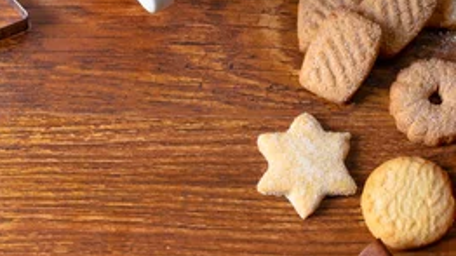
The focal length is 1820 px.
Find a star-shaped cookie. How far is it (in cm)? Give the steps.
Position in the image: (305, 164)
Edge pixels: (258, 143), (355, 187)
Size in the image = √((355 - 258)² + (187 - 143)²) = 107 px
Real size ≈ 5.6 cm
Distance = focal length · real size / size in the image = 1820 · 5.6 / 107 = 95.3 cm
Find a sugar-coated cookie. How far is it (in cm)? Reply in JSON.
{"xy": [399, 6], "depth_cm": 95.4}
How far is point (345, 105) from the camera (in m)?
0.968
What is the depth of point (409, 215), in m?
0.940
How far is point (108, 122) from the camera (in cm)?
97.3
